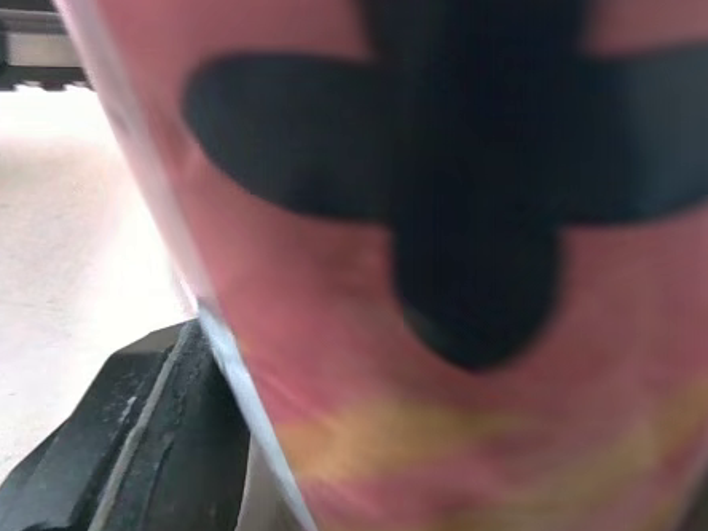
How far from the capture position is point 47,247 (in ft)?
0.50

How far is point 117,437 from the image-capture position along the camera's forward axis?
2.44 inches

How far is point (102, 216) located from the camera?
0.16m

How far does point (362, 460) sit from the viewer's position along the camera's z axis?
0.06 m

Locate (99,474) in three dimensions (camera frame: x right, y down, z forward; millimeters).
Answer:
(-23, 19, 59)

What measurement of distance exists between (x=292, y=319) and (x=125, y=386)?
25 millimetres

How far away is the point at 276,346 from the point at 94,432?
0.02 metres

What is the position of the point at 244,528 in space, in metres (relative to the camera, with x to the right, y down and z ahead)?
(-0.015, 0.037, 0.088)

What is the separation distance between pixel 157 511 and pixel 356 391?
0.89 inches

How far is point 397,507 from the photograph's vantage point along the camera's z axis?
0.198 feet

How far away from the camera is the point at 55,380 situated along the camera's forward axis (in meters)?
0.12

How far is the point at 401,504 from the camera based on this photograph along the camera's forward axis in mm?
60

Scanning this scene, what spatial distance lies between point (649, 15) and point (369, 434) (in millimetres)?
41

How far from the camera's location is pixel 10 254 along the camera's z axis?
0.502 ft

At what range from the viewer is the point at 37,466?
0.201 feet

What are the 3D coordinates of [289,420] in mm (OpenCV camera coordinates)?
(-6, 15, 61)

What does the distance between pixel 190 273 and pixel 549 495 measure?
40 mm

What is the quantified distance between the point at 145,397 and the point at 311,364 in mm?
21
